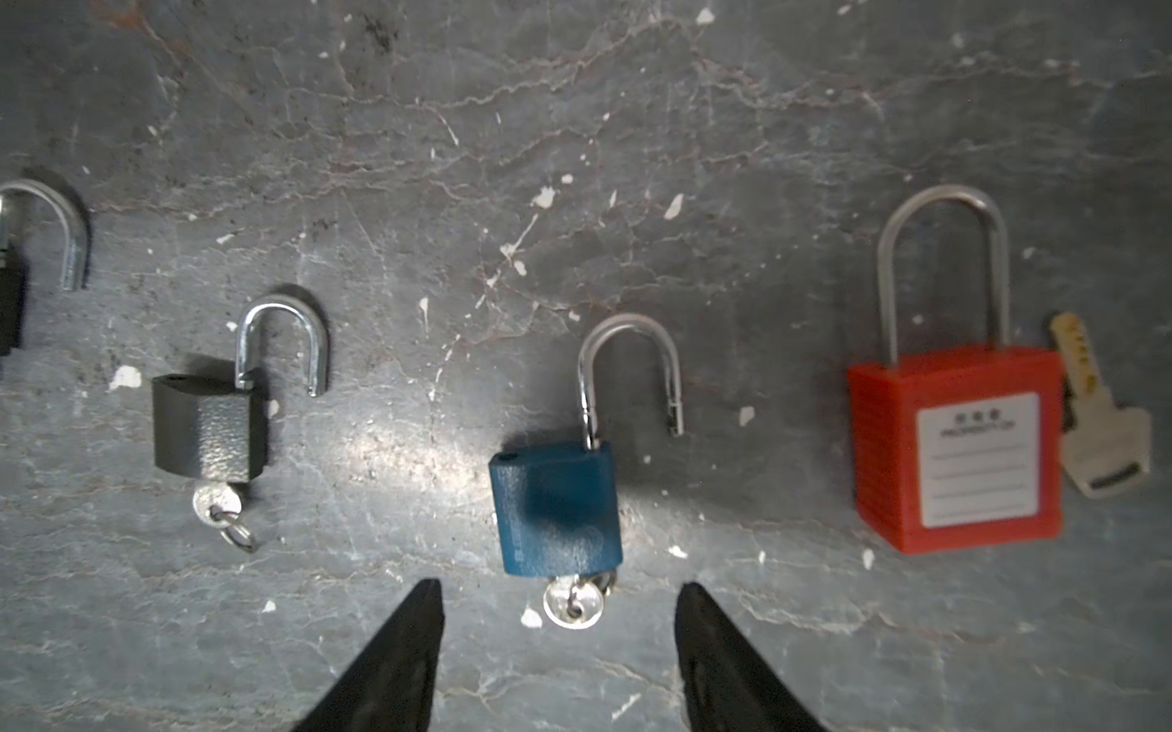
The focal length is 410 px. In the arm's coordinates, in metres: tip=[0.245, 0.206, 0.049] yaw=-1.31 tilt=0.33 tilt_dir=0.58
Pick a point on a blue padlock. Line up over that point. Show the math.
Blue padlock: pixel (555, 496)
Going straight down, the gripper lands at: (566, 533)
Offset right in the image ≈ -0.003 m
Offset up in the image ≈ 0.011 m
Image right, in the arm's axes = (cos(yaw), sin(yaw)) = (cos(-1.31), sin(-1.31)) = (0.258, -0.966)
Image up, in the arm's axes = (-sin(yaw), cos(yaw)) = (0.966, 0.258)
Move = offset right × image right + offset up × image up = -0.003 × (0.258, -0.966) + 0.011 × (0.966, 0.258) = (0.010, 0.006) m
Goal = tip + move = (0.245, 0.206) + (0.010, 0.006) = (0.255, 0.212) m
Distance to move = √(0.010² + 0.006²) = 0.012 m
Lined up before the move (within 0.02 m)? 0.012 < 0.02, so yes
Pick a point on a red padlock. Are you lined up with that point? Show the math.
Red padlock: pixel (958, 413)
Going straight down, the gripper lands at: (566, 533)
Offset right in the image ≈ 0.098 m
Offset up in the image ≈ 0.039 m
Image right, in the arm's axes = (cos(yaw), sin(yaw)) = (cos(-1.31), sin(-1.31)) = (0.258, -0.966)
Image up, in the arm's axes = (-sin(yaw), cos(yaw)) = (0.966, 0.258)
Move = offset right × image right + offset up × image up = 0.098 × (0.258, -0.966) + 0.039 × (0.966, 0.258) = (0.063, -0.085) m
Goal = tip + move = (0.245, 0.206) + (0.063, -0.085) = (0.308, 0.121) m
Distance to move = √(0.063² + (-0.085)²) = 0.106 m
Lined up (within 0.02 m)? 0.106 ≥ 0.02, so no
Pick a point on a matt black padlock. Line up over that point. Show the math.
Matt black padlock: pixel (209, 413)
Going straight down, the gripper lands at: (566, 533)
Offset right in the image ≈ -0.111 m
Offset up in the image ≈ 0.032 m
Image right, in the arm's axes = (cos(yaw), sin(yaw)) = (cos(-1.31), sin(-1.31)) = (0.258, -0.966)
Image up, in the arm's axes = (-sin(yaw), cos(yaw)) = (0.966, 0.258)
Move = offset right × image right + offset up × image up = -0.111 × (0.258, -0.966) + 0.032 × (0.966, 0.258) = (0.002, 0.115) m
Goal = tip + move = (0.245, 0.206) + (0.002, 0.115) = (0.247, 0.321) m
Distance to move = √(0.002² + 0.115²) = 0.115 m
Lined up before the move (within 0.02 m)? 0.115 ≥ 0.02, so no
